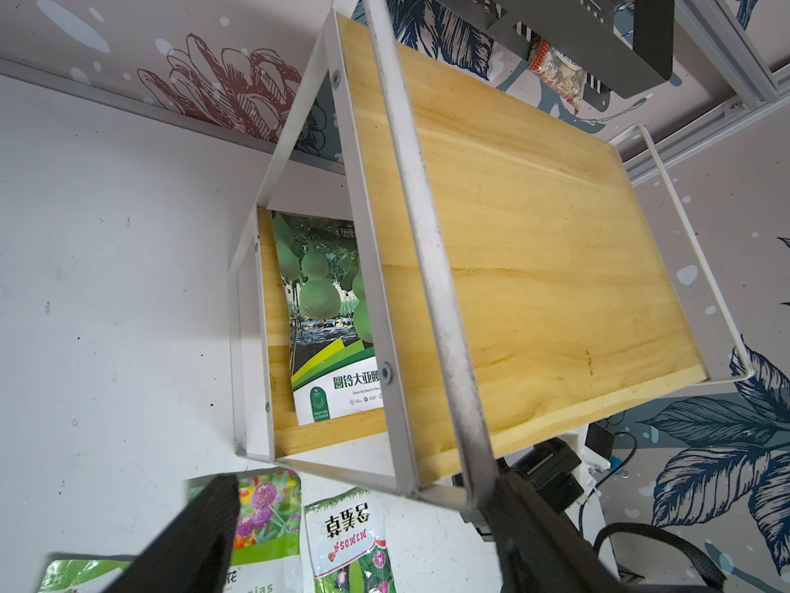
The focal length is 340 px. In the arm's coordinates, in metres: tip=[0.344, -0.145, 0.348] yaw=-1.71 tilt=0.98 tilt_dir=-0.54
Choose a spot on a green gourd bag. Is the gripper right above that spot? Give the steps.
Green gourd bag: at (321, 313)
Where the gripper would land: (206, 461)
Offset right in the image ~ 0.055 m
Offset up in the image ~ 0.115 m
Image right, in the arm's axes = (cos(yaw), sin(yaw)) = (cos(-1.71), sin(-1.71)) = (-0.139, -0.990)
Image up, in the arm's axes = (-sin(yaw), cos(yaw)) = (0.990, -0.139)
Move = offset right * image right + offset up * image up = 0.055 * (-0.139, -0.990) + 0.115 * (0.990, -0.139) = (0.106, -0.070) m
Goal = tip + move = (0.344, -0.145) + (0.106, -0.070) = (0.450, -0.215) m
Distance to move = sqrt(0.106**2 + (-0.070)**2) = 0.127 m
Lined up (within 0.02 m)? 0.127 >= 0.02, so no
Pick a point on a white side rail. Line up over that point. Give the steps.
White side rail: at (427, 273)
Where the gripper would land: (206, 461)
Offset right in the image ~ 0.011 m
Offset up in the image ~ 0.057 m
Image right, in the arm's axes = (cos(yaw), sin(yaw)) = (cos(-1.71), sin(-1.71)) = (-0.139, -0.990)
Image up, in the arm's axes = (-sin(yaw), cos(yaw)) = (0.990, -0.139)
Move = offset right * image right + offset up * image up = 0.011 * (-0.139, -0.990) + 0.057 * (0.990, -0.139) = (0.055, -0.019) m
Goal = tip + move = (0.344, -0.145) + (0.055, -0.019) = (0.399, -0.164) m
Distance to move = sqrt(0.055**2 + (-0.019)**2) = 0.058 m
Lined up to begin with (within 0.02 m)? 0.058 >= 0.02, so no
